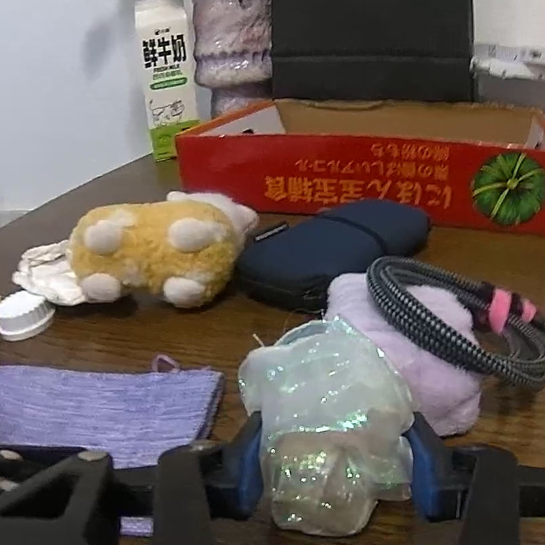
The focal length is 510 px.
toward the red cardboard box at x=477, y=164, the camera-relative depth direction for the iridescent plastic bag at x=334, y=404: farther
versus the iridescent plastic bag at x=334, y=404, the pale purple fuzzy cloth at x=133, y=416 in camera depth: farther
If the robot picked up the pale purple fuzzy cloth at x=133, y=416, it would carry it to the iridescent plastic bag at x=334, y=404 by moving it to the right in the frame.
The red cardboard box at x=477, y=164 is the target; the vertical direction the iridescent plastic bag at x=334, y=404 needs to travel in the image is up.
